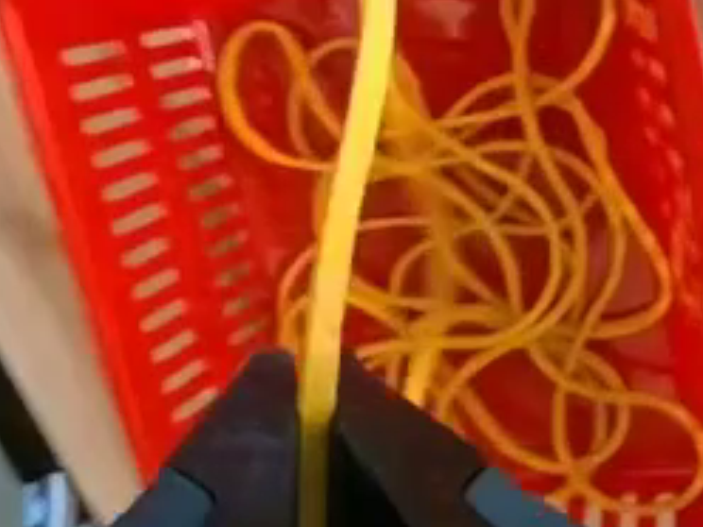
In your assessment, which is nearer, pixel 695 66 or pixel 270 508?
pixel 270 508

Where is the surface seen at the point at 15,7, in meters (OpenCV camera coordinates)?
(-0.061, -0.047, 0.159)

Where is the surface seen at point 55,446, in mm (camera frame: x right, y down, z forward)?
(-89, 55, 267)

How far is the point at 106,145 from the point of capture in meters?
0.18

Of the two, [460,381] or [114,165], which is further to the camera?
[460,381]

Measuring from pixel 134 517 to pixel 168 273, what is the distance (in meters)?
0.14

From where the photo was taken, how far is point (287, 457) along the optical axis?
0.07 m

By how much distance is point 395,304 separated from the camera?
0.21 m

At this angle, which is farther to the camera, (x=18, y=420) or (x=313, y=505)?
(x=18, y=420)

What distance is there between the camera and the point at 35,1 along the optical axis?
6.35 inches

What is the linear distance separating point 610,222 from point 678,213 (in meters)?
0.01

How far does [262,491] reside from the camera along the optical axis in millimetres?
69

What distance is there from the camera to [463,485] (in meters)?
0.07

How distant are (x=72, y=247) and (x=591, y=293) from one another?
0.11 meters

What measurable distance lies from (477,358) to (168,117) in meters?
0.09

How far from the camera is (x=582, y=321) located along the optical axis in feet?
0.66

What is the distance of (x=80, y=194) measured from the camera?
6.82 inches
